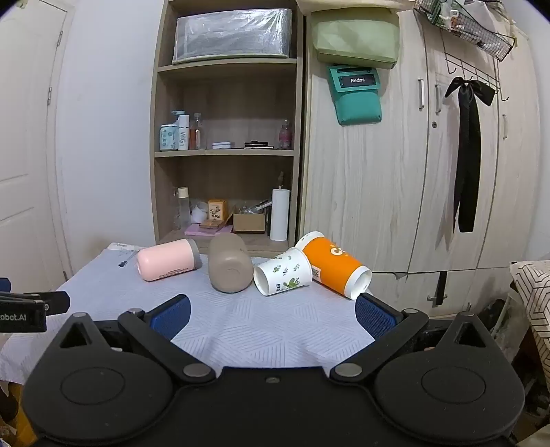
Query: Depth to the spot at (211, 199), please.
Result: about 1028 millimetres
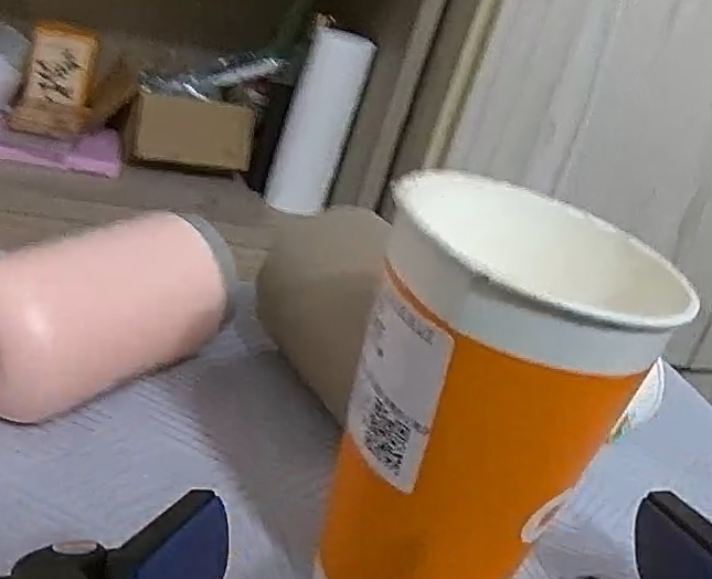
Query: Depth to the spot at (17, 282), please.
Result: about 267 millimetres
